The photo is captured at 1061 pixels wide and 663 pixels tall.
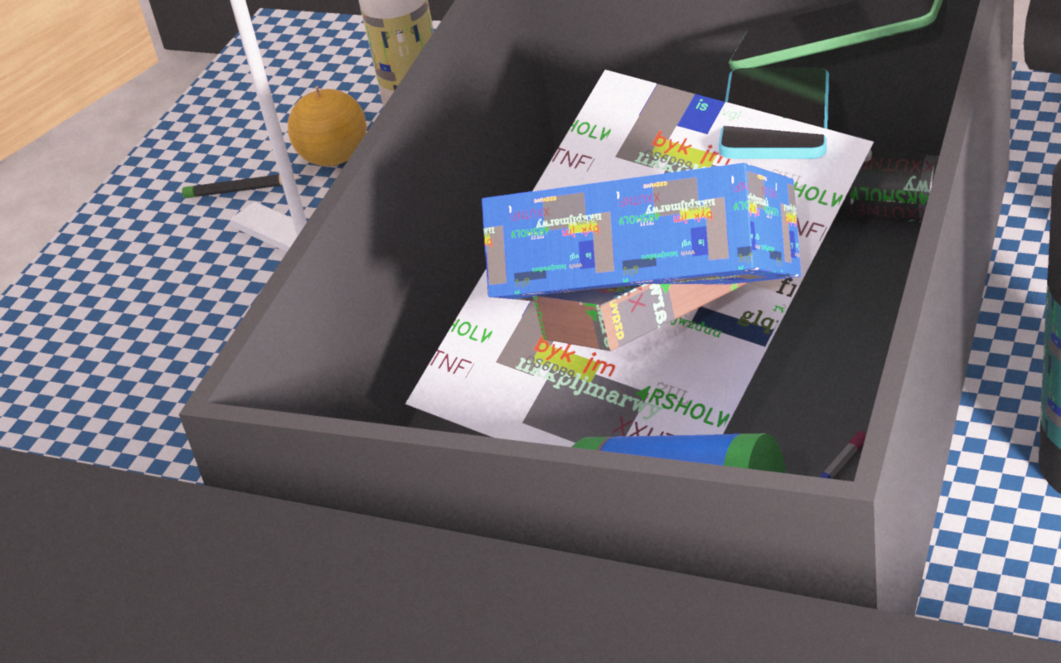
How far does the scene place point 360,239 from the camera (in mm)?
1215

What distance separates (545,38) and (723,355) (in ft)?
1.473

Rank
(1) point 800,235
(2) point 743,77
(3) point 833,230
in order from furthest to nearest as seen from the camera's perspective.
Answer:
(3) point 833,230 > (2) point 743,77 > (1) point 800,235

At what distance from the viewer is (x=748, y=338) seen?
1162 mm

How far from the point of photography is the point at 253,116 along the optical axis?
1.701 metres

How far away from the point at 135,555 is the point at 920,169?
2.341 feet

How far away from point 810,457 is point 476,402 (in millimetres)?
239

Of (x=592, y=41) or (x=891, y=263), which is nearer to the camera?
(x=891, y=263)

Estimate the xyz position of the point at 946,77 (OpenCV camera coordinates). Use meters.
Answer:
(0.327, -0.200, 1.410)

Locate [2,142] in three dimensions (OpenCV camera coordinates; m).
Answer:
(-0.366, -0.131, 1.241)

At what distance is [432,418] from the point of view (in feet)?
4.356

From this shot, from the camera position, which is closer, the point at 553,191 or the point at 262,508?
the point at 262,508

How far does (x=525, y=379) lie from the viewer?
1.188 meters

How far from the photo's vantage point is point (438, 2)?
10.108ft

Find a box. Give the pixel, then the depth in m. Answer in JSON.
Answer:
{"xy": [643, 233], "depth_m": 1.053}

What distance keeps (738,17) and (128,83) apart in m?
2.100

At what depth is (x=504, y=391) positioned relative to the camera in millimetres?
1187

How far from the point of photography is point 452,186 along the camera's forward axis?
4.472 ft
